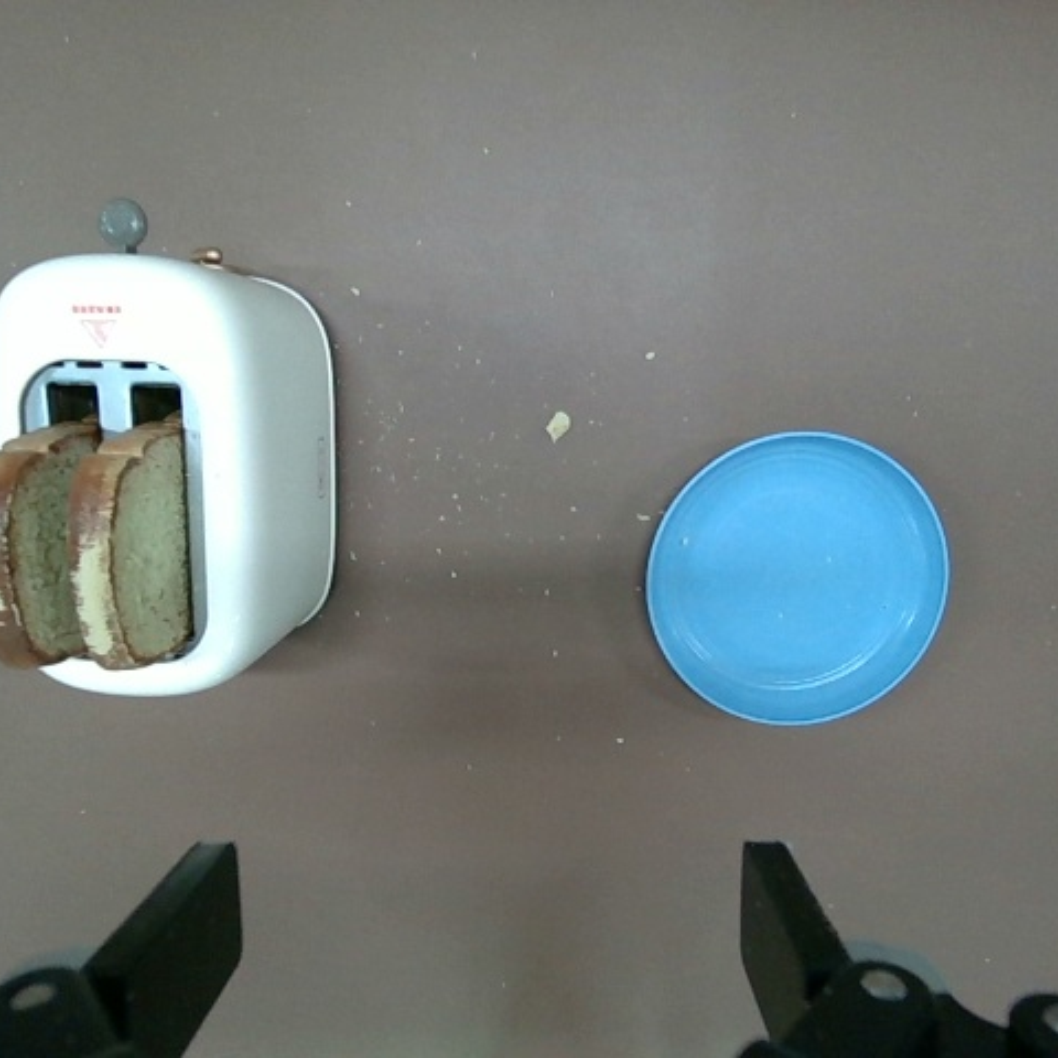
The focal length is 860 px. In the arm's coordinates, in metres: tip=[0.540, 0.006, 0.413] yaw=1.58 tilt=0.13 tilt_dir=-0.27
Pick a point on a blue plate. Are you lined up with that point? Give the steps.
Blue plate: at (796, 563)
Going straight down, the gripper lands at: (554, 501)
Error right in the picture ~ 0.163 m
Error up in the picture ~ -0.043 m
Picture right, in the arm's axes = (cos(yaw), sin(yaw)) = (cos(1.58), sin(1.58)) = (-0.009, 1.000)
Picture up, in the arm's axes = (-sin(yaw), cos(yaw)) = (-1.000, -0.009)
Move = error right * picture right + error up * picture up = 0.163 * (-0.009, 1.000) + (-0.043) * (-1.000, -0.009) = (0.042, 0.163) m
Target = tip + move = (0.540, 0.006) + (0.042, 0.163) = (0.582, 0.169) m
Length of the move = sqrt(0.042**2 + 0.163**2) = 0.168 m
Lined up (within 0.02 m)? 0.168 >= 0.02, so no
